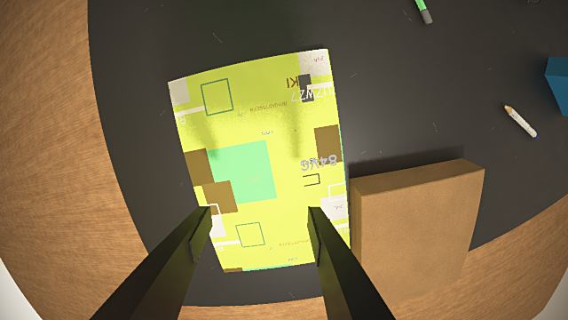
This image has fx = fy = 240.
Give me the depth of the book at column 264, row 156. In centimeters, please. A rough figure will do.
The picture puts the book at column 264, row 156 at a depth of 18 centimeters.

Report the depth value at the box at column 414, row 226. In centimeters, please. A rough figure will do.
The box at column 414, row 226 lies at roughly 18 centimeters from the camera.

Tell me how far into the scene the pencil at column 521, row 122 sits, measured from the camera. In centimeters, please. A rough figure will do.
The estimated depth of the pencil at column 521, row 122 from the camera is 18 centimeters.

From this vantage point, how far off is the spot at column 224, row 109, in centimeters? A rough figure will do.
The spot at column 224, row 109 has a depth from the camera of 17 centimeters.

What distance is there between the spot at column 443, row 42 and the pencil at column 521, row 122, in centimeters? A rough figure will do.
The pencil at column 521, row 122 lies at a distance from the spot at column 443, row 42 of about 15 centimeters.

